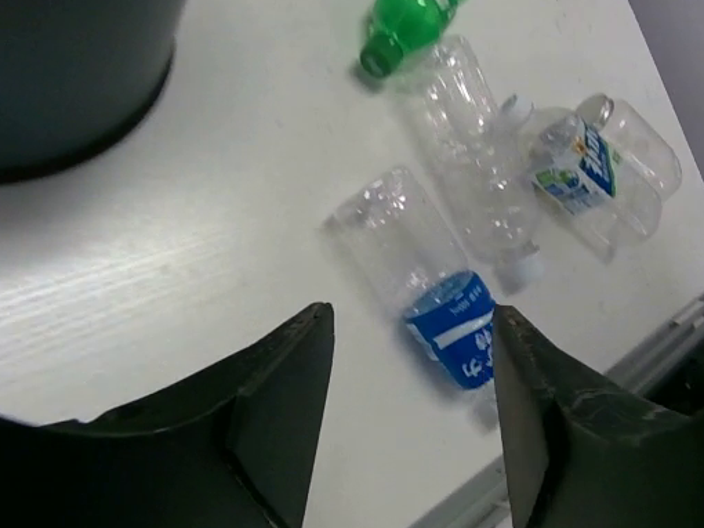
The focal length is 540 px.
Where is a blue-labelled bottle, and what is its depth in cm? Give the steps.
Location: (402, 243)
Edge pixels: (364, 187), (487, 379)
Span in the image = √((487 - 364)² + (379 - 187)²) = 228 px
True span ≈ 17.3 cm
Depth = focal length · true span / span in the image = 540 · 17.3 / 228 = 41.0 cm
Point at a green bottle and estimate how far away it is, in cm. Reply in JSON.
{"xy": [417, 2], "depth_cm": 43.2}
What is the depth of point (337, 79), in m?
0.437
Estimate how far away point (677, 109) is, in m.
0.799
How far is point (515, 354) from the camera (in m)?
0.106
